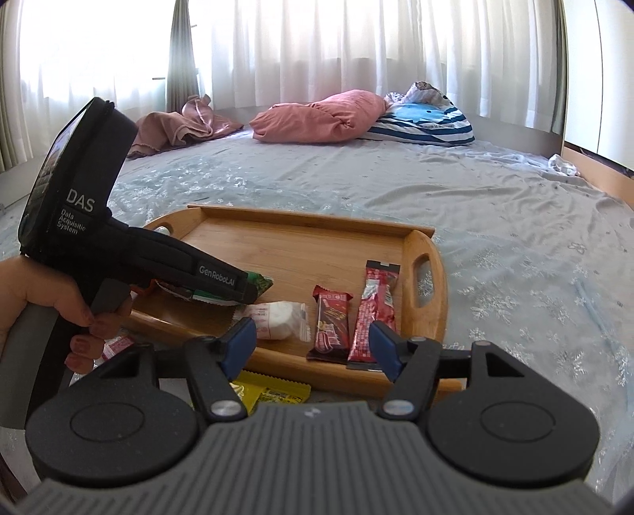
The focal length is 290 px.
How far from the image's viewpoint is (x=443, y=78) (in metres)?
1.305

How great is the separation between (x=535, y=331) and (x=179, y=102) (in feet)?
6.443

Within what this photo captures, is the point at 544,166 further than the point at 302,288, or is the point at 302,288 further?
the point at 544,166

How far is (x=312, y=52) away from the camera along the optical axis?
1.416 metres

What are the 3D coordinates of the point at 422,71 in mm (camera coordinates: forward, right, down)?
(1333, 601, -995)

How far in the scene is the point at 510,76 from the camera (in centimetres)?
115.1

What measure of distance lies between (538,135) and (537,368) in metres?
1.711

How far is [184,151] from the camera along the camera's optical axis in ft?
3.660

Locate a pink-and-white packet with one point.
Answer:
(115, 346)

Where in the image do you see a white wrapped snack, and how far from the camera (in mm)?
(277, 319), 231 mm

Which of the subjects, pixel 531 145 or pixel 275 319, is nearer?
pixel 275 319

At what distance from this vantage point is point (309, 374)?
0.191 m

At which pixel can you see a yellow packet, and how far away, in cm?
[269, 391], 18.6 cm

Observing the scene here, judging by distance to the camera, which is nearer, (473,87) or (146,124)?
(146,124)

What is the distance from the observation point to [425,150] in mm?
1015

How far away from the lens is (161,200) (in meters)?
0.522

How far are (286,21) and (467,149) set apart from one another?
1.236m

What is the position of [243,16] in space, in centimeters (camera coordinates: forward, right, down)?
(135.4, -43.1, -145.1)

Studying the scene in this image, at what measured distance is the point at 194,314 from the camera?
0.849 feet

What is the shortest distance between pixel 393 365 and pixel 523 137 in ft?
5.952
